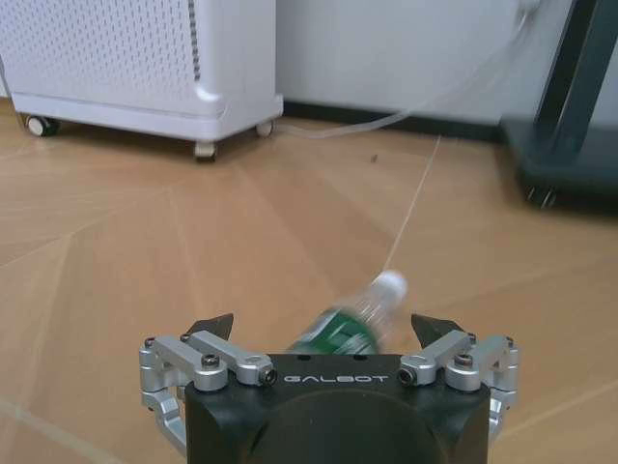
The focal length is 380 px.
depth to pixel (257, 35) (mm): 788
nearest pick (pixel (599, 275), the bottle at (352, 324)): bottle at (352, 324)
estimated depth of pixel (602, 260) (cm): 49.5
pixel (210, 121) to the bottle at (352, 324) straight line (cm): 55.4
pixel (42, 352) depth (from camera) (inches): 12.8
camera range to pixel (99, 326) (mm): 357
